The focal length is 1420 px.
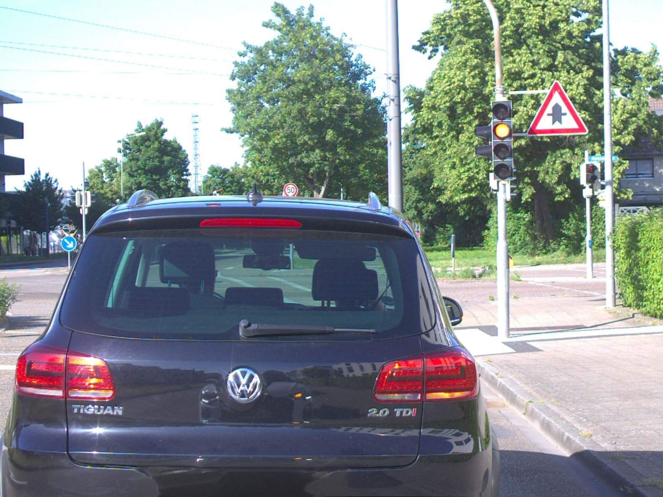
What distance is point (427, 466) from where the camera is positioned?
467 cm

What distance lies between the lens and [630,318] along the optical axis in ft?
72.0

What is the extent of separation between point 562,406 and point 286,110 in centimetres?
5677

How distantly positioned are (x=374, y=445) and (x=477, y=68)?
1799 inches

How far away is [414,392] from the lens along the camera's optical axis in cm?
474

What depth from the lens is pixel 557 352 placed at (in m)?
17.3

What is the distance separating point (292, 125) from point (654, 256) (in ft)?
155

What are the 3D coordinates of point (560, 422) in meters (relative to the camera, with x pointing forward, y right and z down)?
(10.84, 1.75, 1.32)

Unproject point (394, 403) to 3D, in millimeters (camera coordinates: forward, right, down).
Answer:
(4752, 211, 515)

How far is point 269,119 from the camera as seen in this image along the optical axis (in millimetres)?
67146

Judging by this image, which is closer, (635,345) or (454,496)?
(454,496)

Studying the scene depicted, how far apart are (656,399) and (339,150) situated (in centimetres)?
5601

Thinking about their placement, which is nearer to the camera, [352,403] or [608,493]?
[352,403]

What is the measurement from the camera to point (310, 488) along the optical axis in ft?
15.3

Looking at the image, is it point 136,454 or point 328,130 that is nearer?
point 136,454

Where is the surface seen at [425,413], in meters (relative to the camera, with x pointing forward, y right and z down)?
(4.78, 0.32, 0.55)

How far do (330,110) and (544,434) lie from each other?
183ft

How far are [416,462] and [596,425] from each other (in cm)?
615

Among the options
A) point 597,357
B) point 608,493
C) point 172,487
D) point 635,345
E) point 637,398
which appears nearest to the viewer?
point 172,487

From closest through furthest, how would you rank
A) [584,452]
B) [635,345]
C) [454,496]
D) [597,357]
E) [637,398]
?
1. [454,496]
2. [584,452]
3. [637,398]
4. [597,357]
5. [635,345]

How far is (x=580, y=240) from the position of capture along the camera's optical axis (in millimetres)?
50103

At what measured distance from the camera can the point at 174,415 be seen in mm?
4711

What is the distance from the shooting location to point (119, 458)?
470 centimetres
